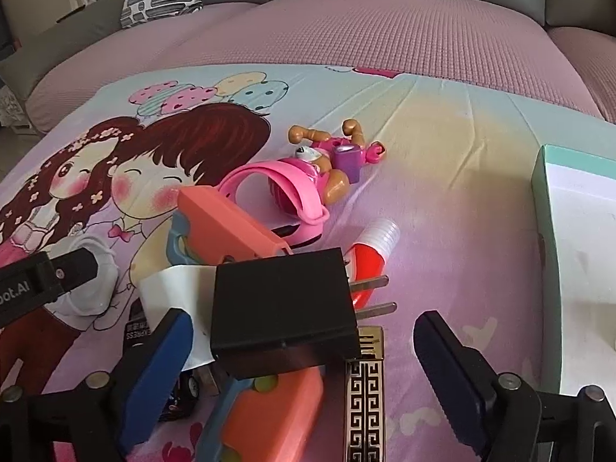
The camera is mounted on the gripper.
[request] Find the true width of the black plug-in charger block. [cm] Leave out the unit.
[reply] 4.9
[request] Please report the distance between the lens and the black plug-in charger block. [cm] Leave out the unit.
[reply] 10.9
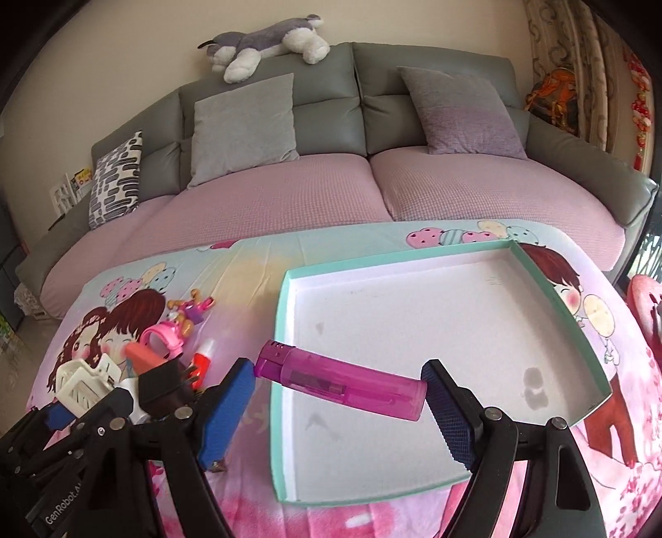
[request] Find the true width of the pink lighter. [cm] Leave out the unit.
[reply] 1.9
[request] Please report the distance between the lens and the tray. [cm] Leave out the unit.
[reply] 24.0
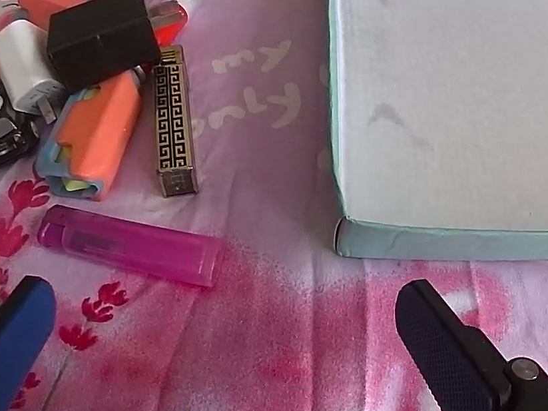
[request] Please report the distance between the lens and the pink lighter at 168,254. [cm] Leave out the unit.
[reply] 14.9
